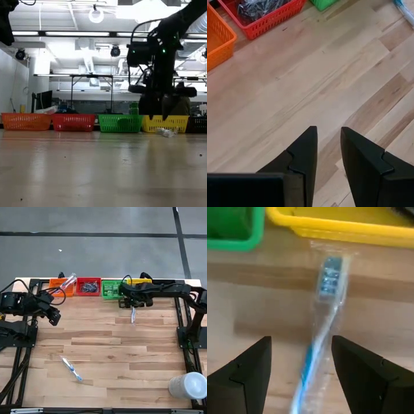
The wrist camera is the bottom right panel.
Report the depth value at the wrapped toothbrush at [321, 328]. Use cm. 15.2
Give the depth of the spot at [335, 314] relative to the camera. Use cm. 15.2
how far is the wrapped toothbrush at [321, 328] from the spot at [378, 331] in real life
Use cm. 4.6
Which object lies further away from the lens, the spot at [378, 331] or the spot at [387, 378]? spot at [378, 331]
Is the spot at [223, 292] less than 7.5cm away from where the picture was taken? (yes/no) No
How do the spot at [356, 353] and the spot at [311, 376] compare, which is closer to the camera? spot at [356, 353]
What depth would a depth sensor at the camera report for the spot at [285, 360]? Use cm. 15.1
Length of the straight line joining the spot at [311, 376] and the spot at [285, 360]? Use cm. 2.4
